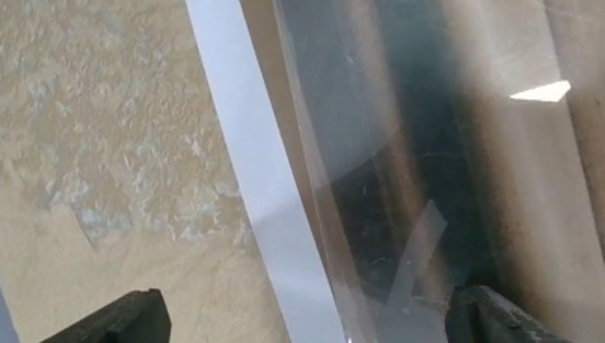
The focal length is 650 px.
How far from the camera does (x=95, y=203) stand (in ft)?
0.685

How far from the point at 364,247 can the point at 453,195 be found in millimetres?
28

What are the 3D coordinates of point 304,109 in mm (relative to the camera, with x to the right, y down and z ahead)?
(1, -16, 167)

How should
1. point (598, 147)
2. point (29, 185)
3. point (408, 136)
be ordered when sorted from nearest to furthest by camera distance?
1. point (598, 147)
2. point (408, 136)
3. point (29, 185)

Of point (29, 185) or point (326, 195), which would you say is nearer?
point (326, 195)

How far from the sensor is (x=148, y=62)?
18.9 centimetres

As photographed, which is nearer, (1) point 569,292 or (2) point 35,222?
(1) point 569,292

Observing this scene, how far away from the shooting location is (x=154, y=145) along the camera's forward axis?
193 mm

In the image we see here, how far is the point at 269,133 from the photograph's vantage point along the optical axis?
173 mm

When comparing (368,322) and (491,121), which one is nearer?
(491,121)

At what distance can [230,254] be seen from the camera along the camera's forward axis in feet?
0.613

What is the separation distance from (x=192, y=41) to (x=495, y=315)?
0.108 metres

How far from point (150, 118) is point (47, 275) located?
75mm

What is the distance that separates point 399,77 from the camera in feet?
0.503

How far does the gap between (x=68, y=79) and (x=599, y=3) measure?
0.152m

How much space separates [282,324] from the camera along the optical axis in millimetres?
183

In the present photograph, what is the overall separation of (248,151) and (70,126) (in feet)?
0.216

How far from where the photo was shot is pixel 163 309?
0.482 ft

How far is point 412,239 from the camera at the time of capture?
15.9cm

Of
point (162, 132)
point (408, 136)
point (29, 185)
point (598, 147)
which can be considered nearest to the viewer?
point (598, 147)

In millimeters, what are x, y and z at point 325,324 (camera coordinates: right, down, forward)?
(6, 42, 176)

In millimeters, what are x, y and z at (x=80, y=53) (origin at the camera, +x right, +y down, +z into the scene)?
(-66, -35, 200)

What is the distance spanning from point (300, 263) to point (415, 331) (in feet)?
0.117
